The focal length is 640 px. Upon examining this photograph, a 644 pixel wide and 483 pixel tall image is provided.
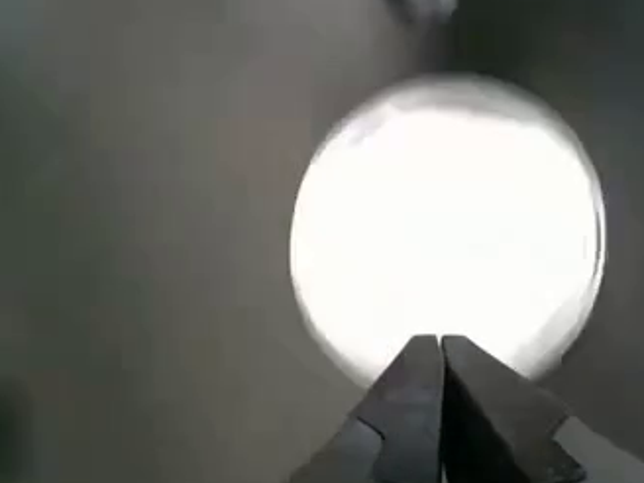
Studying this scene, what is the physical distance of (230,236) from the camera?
0.24 metres

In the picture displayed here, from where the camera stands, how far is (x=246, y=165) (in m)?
0.24

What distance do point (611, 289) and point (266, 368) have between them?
119 millimetres

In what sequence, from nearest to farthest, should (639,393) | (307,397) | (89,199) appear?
(639,393) < (307,397) < (89,199)

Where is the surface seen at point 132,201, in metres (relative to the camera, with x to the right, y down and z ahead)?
(-0.072, -0.015, 0.254)

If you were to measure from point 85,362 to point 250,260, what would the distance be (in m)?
0.08

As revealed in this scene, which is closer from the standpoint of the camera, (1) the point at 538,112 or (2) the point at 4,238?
(1) the point at 538,112

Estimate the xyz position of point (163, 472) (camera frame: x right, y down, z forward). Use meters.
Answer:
(-0.057, 0.084, 0.236)

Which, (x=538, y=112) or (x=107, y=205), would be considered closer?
(x=538, y=112)

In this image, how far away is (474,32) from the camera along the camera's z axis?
0.22 metres

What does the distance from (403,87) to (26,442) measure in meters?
0.20

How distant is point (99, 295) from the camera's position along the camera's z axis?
254 mm

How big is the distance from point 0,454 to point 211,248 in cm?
12.0

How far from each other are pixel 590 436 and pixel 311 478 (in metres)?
0.03

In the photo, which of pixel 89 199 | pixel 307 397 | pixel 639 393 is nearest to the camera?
pixel 639 393

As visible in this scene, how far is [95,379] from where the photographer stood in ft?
0.82

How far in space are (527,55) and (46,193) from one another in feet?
0.63

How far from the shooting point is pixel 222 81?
9.73 inches

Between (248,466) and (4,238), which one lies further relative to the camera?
(4,238)

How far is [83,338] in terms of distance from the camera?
0.835 feet

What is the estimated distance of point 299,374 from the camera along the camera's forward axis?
0.22 metres

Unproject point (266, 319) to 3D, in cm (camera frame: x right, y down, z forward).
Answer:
(-1.9, 2.8, 22.9)

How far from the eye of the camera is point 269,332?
0.748ft
